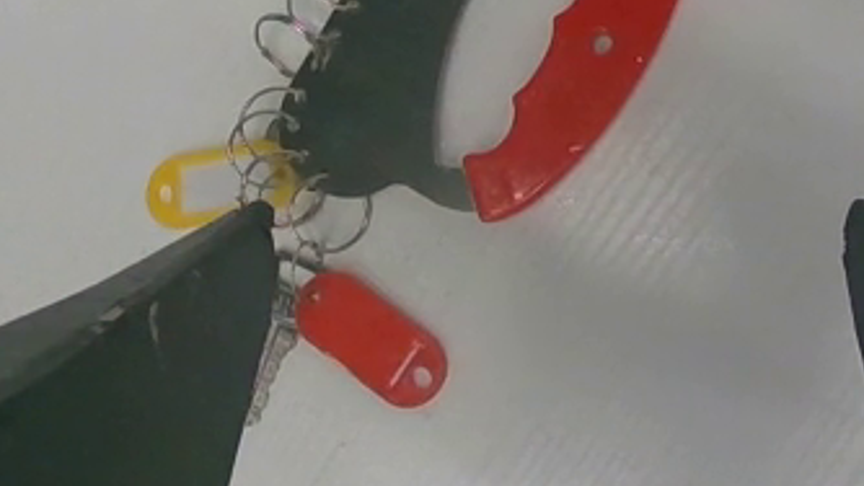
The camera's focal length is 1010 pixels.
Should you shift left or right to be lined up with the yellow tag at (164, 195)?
left
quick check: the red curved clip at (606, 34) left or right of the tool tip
right
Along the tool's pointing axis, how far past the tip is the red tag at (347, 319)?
2.2 in
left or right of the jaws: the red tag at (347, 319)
left
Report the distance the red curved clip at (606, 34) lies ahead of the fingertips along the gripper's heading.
4.6 in
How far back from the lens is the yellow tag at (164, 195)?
11.9 in
